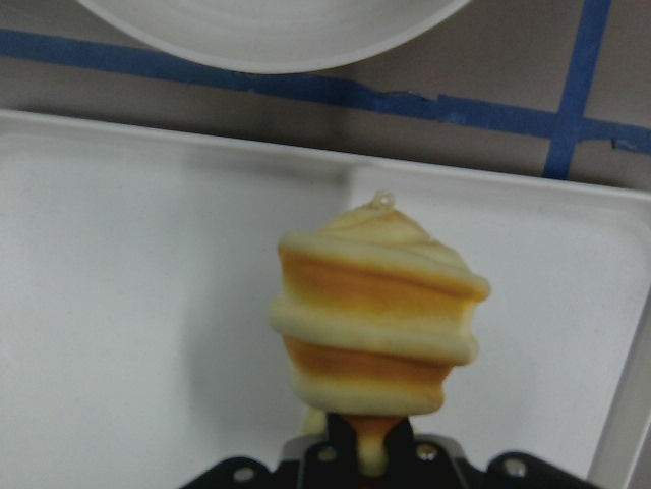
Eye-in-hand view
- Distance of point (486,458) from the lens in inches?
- 8.7 in
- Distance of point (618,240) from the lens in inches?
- 7.6 in
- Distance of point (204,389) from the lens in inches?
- 8.4 in
